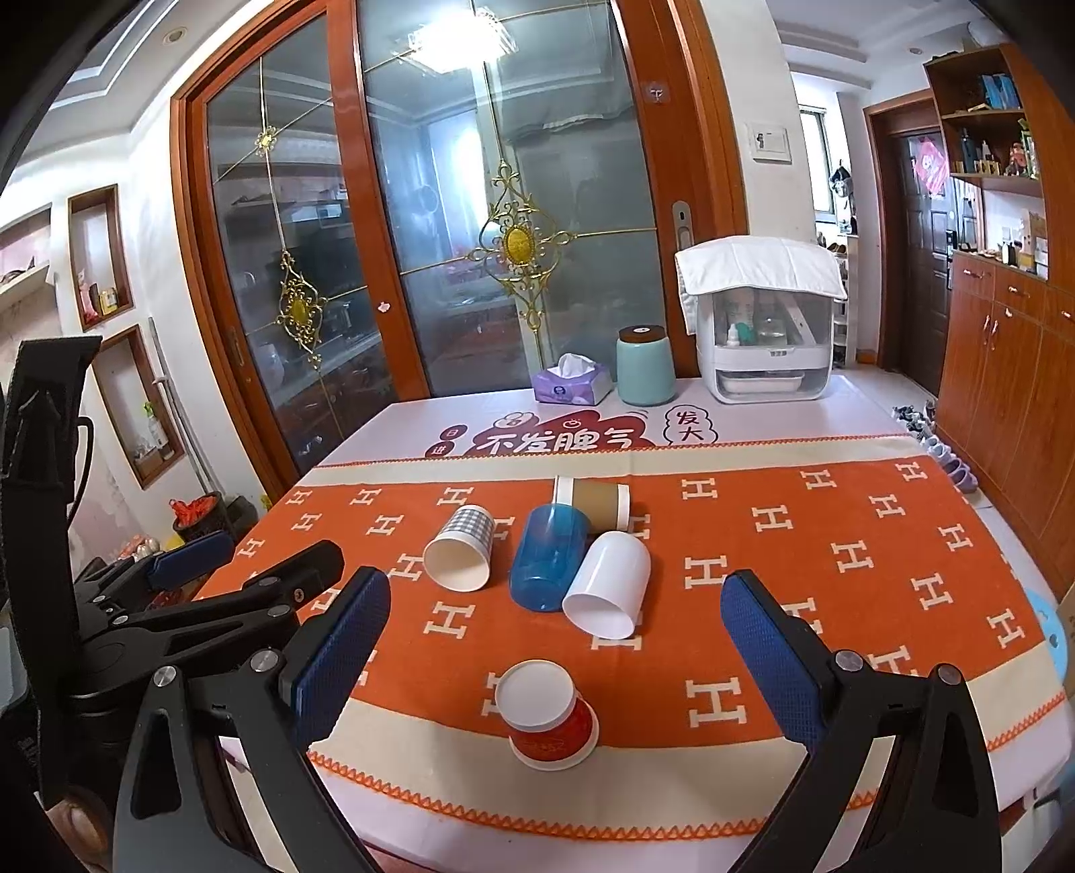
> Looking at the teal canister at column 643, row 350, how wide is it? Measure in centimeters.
About 10.8 centimeters across.
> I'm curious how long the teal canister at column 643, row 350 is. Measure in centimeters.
My estimate is 15.4 centimeters.
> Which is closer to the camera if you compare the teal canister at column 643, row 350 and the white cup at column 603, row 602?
The white cup is closer to the camera.
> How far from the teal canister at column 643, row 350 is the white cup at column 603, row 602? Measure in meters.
I'd say 0.513 meters.
